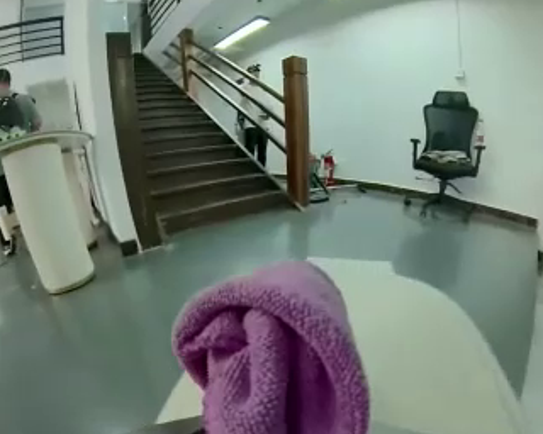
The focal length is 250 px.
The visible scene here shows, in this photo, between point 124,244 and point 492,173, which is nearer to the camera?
point 124,244

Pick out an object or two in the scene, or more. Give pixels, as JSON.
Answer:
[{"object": "cloth", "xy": [275, 412]}]

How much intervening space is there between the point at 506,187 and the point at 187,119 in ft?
10.943

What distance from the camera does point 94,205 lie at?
2.481 m

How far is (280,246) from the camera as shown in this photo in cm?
144.6

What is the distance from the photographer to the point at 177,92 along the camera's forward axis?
3.513 m

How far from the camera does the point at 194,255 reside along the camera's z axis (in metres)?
1.394

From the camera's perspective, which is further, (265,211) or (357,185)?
(357,185)

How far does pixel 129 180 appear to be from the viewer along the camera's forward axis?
4.672 feet

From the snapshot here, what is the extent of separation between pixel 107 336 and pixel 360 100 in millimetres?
3280

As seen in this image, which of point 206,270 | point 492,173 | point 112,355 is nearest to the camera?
point 112,355

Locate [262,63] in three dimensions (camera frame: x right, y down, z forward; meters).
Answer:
(-0.152, -2.492, 4.059)

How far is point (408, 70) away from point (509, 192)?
1577mm

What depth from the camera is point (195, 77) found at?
330.8 centimetres

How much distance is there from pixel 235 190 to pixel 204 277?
1288mm

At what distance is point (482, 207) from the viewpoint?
2.108 m

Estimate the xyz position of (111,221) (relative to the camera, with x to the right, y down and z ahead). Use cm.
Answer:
(-107.1, -1.3, 159.4)

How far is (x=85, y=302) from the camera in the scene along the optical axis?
3.159 ft
